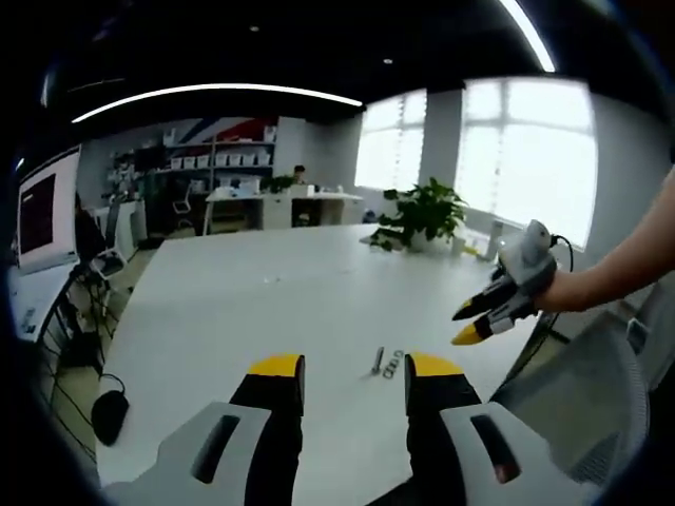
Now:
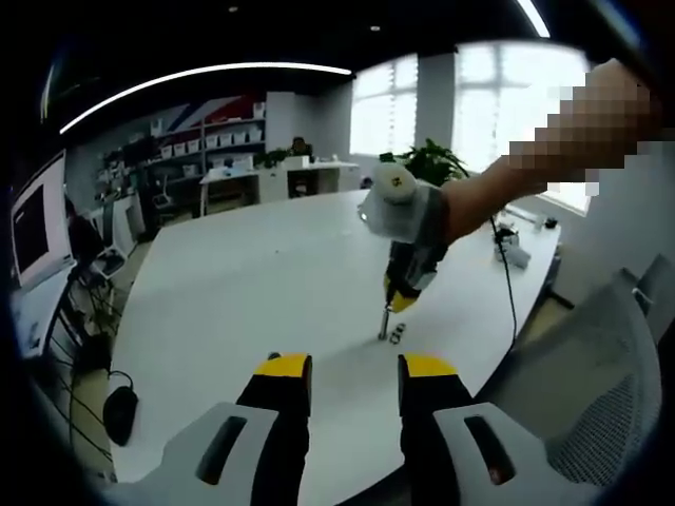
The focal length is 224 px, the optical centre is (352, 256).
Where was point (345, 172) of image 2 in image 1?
[349, 204]
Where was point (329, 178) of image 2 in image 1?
[333, 210]
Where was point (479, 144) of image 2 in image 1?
[481, 183]
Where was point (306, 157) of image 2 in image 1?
[311, 186]
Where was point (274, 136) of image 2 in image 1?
[282, 162]
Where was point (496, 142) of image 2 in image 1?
[498, 180]
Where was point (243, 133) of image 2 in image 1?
[252, 155]
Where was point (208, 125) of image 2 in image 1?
[219, 143]
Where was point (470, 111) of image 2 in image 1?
[475, 148]
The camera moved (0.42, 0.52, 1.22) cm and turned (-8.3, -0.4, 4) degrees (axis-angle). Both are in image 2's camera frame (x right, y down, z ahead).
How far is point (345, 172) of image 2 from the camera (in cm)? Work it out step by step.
Match in image 1: (349, 204)
Lens distortion: small
Corrected for the turn = (349, 204) rotated by (8.3, 0.4, -4) degrees = (346, 169)
Disparity in y = 169 - 172 = -3 px, too small to triangulate
Estimated depth ≈ 323.8 cm
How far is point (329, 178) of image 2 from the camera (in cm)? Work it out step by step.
Match in image 1: (333, 210)
Lens distortion: small
Corrected for the turn = (333, 210) rotated by (8.3, 0.4, -4) degrees = (329, 176)
Disparity in y = 176 - 178 = -2 px, too small to triangulate
Estimated depth ≈ 341.4 cm
